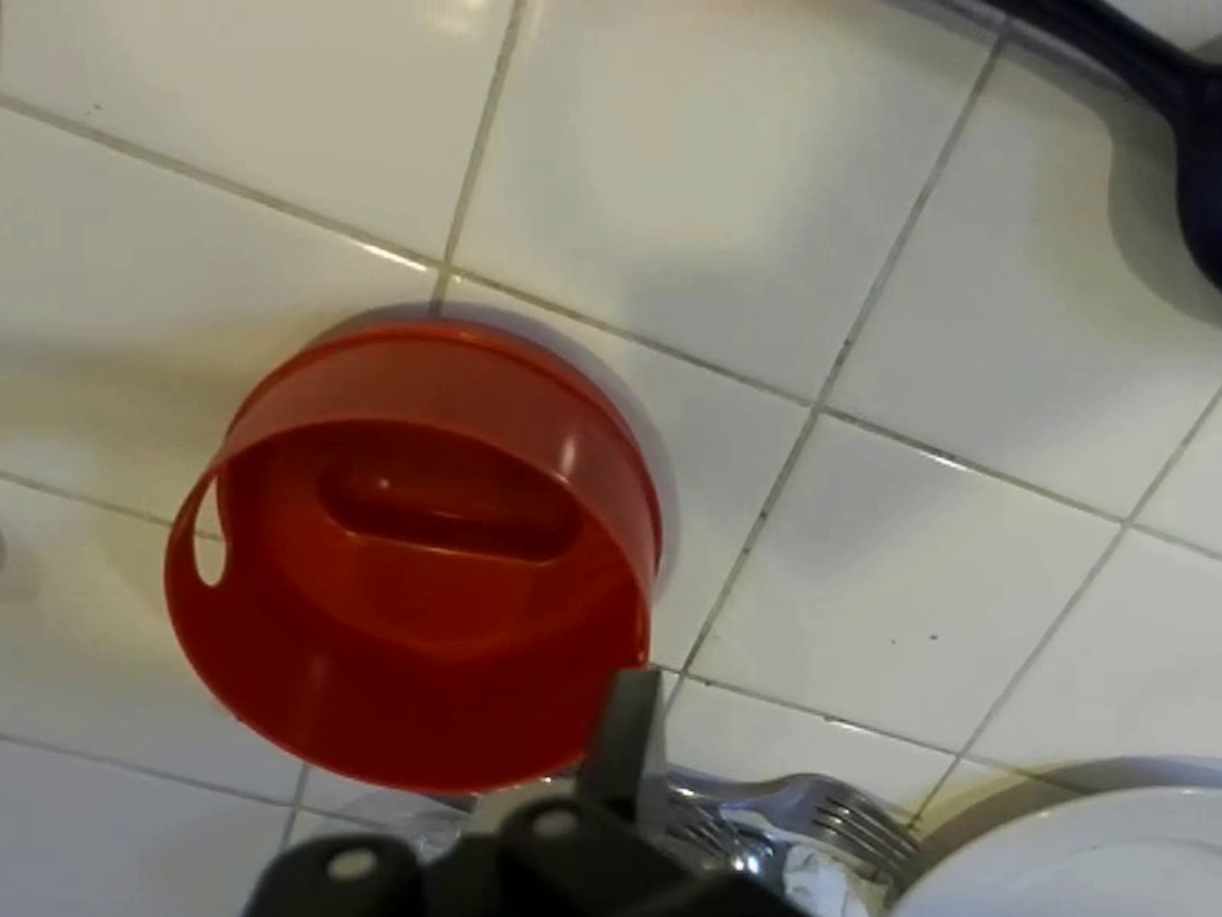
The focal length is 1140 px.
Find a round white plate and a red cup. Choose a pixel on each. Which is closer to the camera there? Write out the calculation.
Round white plate: at (1151, 871), depth ≈ 45.5 cm
Red cup: at (421, 618), depth ≈ 35.4 cm
Depths: 35.4 < 45.5
Answer: red cup
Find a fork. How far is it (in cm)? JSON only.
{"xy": [807, 804], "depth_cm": 43.0}
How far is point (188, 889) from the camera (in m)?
0.45
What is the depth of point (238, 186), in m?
0.29
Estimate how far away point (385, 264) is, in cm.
30.7
